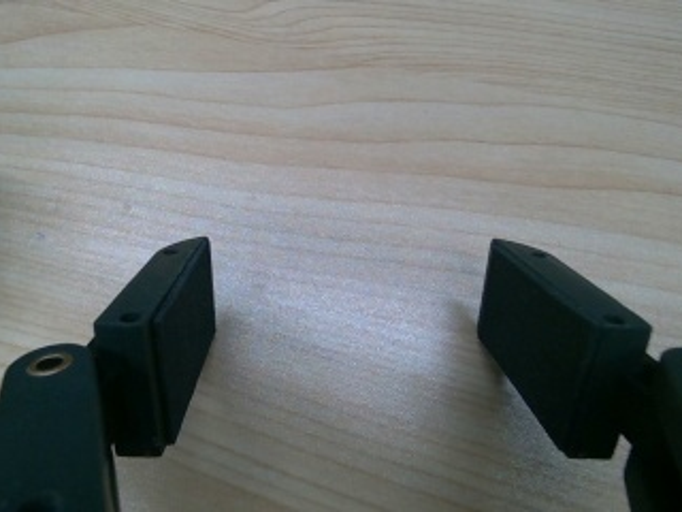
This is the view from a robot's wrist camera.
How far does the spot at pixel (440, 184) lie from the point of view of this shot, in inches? 5.1 inches.
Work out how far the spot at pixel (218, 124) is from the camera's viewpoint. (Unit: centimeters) The spot at pixel (218, 124) sits about 13.6 centimeters away.
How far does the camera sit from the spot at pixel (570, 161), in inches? Depth: 5.4 inches.
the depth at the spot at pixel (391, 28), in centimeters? 16.2 centimeters.
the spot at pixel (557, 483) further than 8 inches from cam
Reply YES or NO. NO
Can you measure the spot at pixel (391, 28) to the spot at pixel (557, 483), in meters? Estimated: 0.144 meters.
